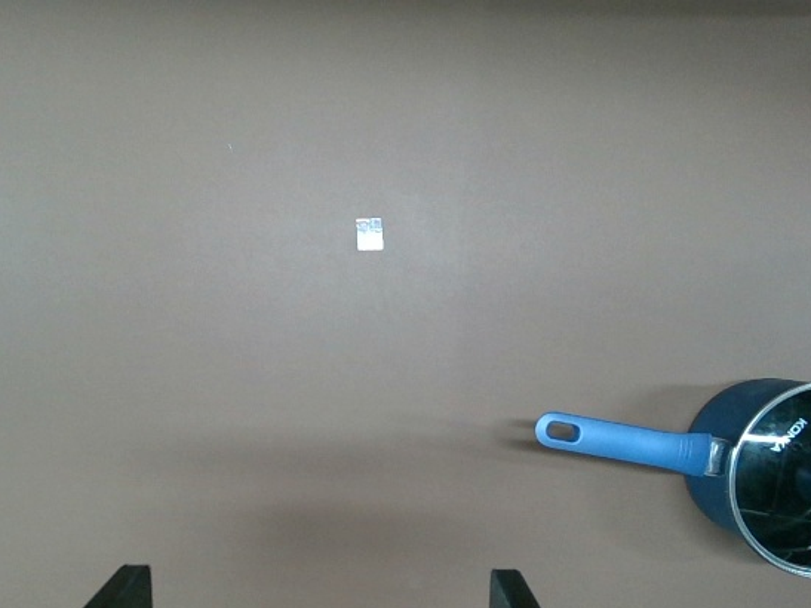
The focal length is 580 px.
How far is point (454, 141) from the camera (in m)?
0.541
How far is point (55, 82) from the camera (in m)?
0.542
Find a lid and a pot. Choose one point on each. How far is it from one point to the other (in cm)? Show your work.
Lid: pixel (780, 456), depth ~ 49.2 cm
Pot: pixel (750, 456), depth ~ 49.3 cm
Difference across the image ~ 2.5 cm
Depth difference = 49.3 - 49.2 = 0.1 cm
Straight-line distance = sqrt(difference across the image**2 + depth difference**2) = sqrt(2.5**2 + 0.1**2) = 2.5 cm
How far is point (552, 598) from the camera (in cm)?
57.4
